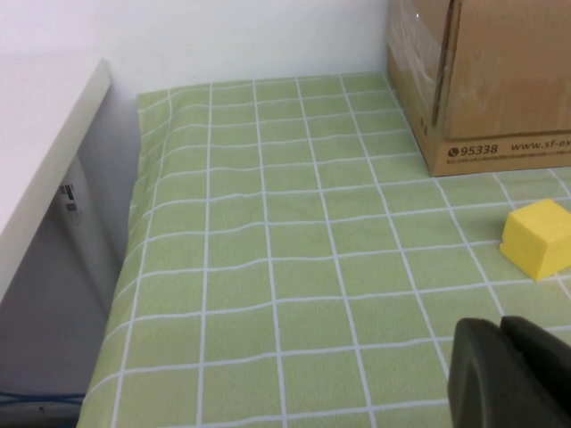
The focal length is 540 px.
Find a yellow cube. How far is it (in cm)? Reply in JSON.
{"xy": [540, 237], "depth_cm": 35.9}
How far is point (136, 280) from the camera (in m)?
0.40
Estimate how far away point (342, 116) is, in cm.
55.7
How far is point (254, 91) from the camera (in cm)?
61.1
